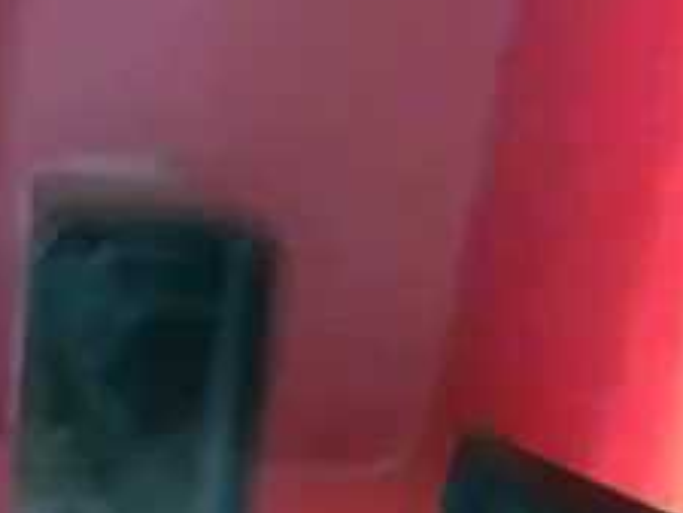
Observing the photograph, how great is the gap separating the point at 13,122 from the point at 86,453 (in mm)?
90

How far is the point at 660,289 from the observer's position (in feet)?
0.545

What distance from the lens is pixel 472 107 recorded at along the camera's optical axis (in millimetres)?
215

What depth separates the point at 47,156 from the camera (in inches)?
7.42

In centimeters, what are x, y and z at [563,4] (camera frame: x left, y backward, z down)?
(-3.9, -19.6, -4.6)

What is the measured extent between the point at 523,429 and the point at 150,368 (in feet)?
0.307

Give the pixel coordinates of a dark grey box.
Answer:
[138,438]

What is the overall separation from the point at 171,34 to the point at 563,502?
0.132 meters

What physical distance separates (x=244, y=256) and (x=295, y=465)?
0.099 m

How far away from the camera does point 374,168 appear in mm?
211

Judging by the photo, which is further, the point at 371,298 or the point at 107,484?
the point at 371,298

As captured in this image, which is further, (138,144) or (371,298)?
(371,298)

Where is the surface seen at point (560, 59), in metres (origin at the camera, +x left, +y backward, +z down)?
(-0.038, -0.195, -0.036)

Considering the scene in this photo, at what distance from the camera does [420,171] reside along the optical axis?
0.215 metres

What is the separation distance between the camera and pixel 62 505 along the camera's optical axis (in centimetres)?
11.9

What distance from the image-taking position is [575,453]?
178mm

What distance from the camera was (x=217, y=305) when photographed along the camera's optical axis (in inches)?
4.80
